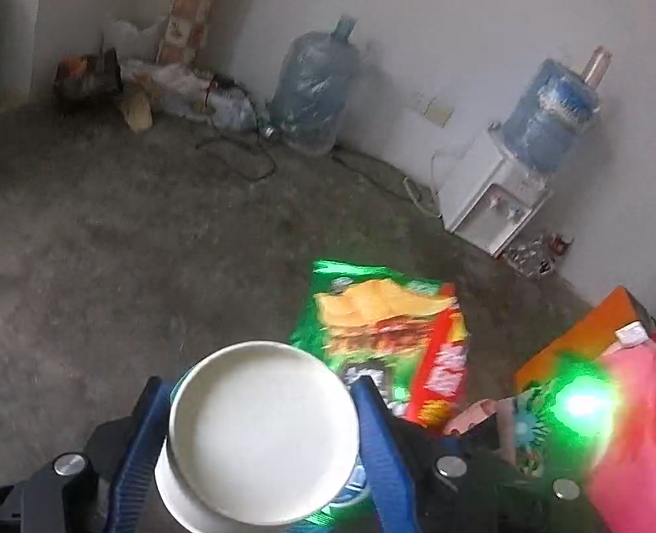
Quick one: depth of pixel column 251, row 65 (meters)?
Its depth is about 1.391 meters.
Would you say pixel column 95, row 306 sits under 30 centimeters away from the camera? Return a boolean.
false
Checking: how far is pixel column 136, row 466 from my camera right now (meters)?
It's about 0.075 meters away.
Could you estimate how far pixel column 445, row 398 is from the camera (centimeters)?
Approximately 24.6 centimeters.
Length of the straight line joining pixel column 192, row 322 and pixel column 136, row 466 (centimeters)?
Best guess: 69.8 centimeters.
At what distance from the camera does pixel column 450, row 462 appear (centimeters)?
Looks like 7.8 centimeters.
